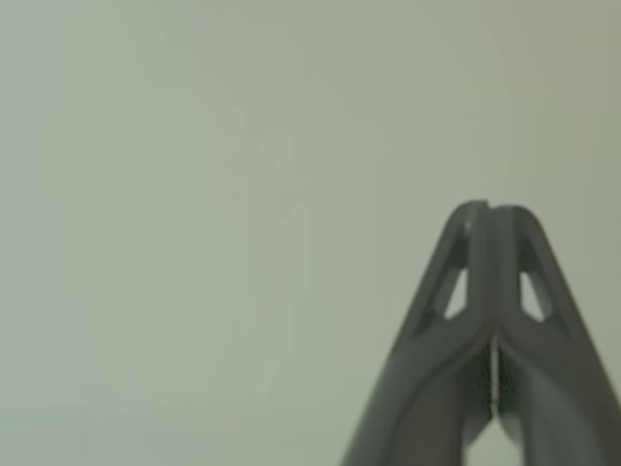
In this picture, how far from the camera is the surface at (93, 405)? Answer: 35.2 inches
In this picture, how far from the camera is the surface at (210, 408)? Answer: 34.6 inches
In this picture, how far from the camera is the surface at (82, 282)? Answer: 31.2 inches
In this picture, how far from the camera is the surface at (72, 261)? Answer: 30.7 inches
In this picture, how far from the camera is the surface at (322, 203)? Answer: 28.3 inches
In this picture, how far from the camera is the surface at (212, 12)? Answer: 24.8 inches
